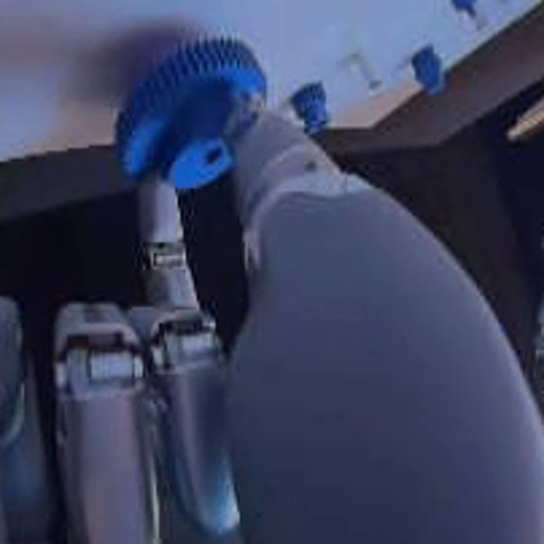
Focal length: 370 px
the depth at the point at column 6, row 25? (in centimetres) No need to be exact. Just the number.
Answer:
7
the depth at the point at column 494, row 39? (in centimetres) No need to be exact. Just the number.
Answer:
26
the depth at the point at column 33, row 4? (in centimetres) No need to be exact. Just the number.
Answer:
7
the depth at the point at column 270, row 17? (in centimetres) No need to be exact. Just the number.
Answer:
13
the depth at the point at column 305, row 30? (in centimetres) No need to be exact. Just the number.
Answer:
15
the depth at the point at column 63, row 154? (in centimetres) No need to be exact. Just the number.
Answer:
15
